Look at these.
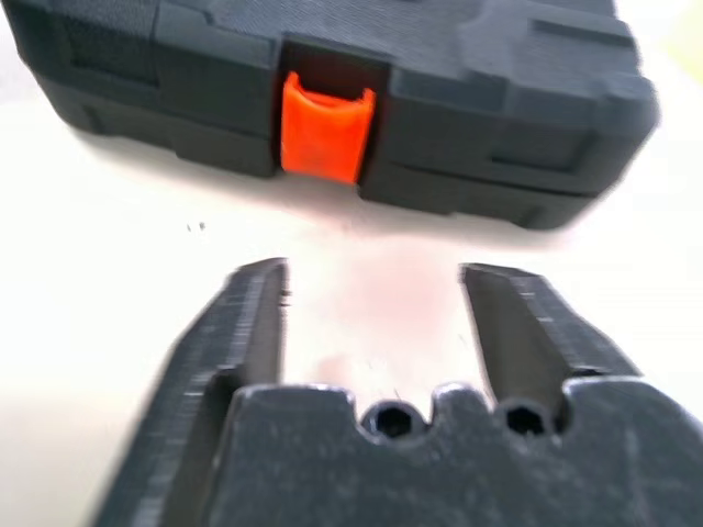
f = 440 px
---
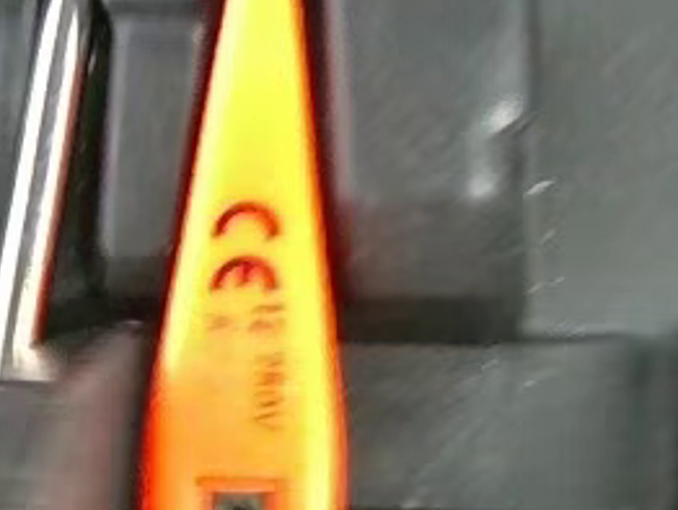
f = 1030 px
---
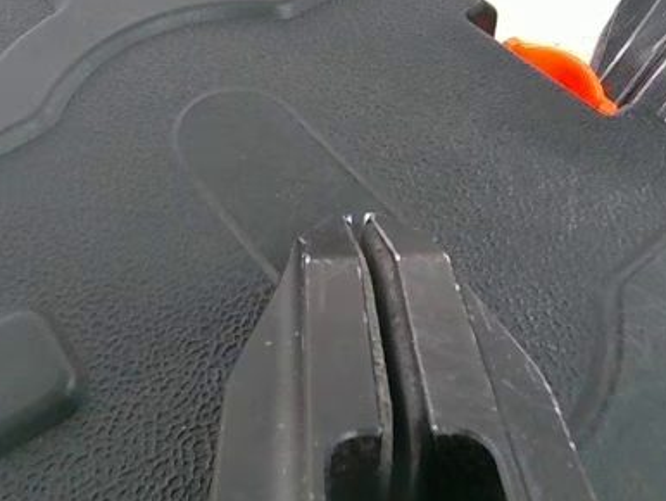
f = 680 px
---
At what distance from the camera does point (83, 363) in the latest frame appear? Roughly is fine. About 11 centimetres.
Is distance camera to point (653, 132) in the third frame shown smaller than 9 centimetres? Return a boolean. False
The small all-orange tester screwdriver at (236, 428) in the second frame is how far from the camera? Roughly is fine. About 9 centimetres.
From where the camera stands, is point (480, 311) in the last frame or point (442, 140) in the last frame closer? Point (480, 311) in the last frame.
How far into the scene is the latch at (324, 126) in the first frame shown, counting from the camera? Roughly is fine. About 14 centimetres.
